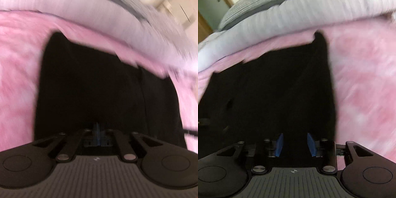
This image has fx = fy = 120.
estimated depth of the pink blanket at <374, 91> - 144 mm
farther from camera (the grey pillow at <243, 13> vs the spot at <378, 64>) - the grey pillow at <243, 13>
the white ribbed duvet at <246, 37> depth estimate - 347 mm
the spot at <255, 15>/the spot at <235, 49> farther from lens - the spot at <235, 49>
the spot at <206, 48> camera distance - 389 mm
